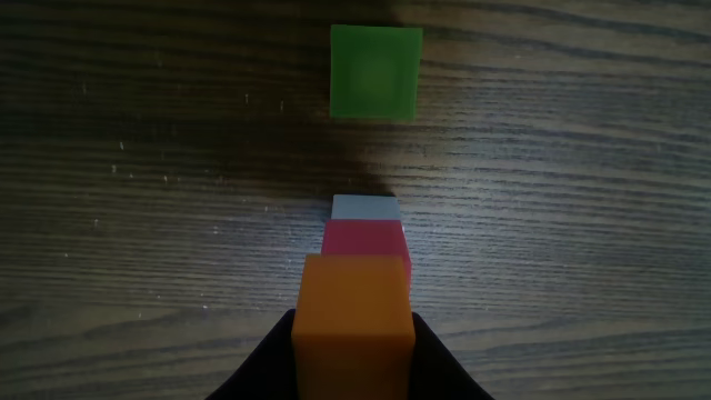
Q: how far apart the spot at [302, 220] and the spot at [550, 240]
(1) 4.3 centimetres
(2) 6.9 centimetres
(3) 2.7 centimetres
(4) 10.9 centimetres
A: 4
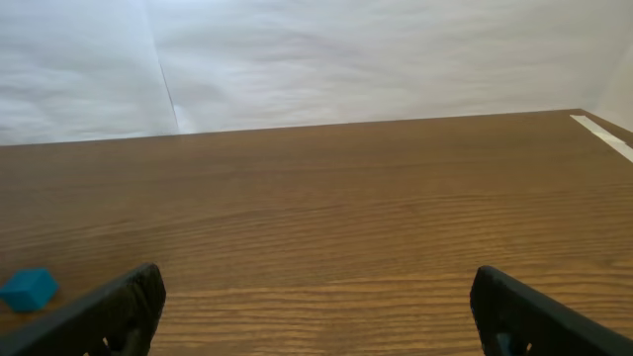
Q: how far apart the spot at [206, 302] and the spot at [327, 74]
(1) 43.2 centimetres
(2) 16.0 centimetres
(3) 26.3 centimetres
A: 1
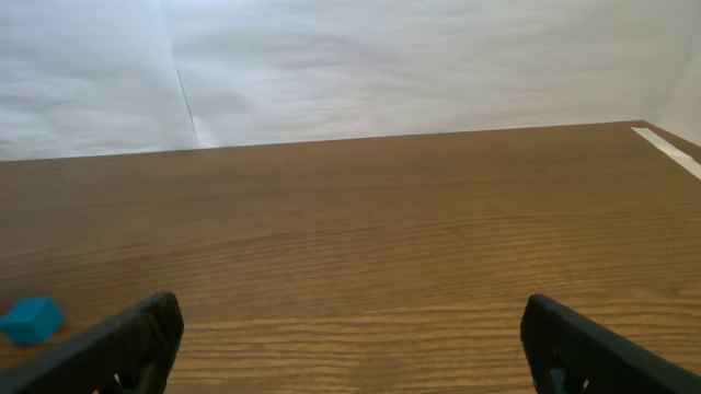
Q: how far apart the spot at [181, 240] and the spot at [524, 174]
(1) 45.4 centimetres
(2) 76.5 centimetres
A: 1
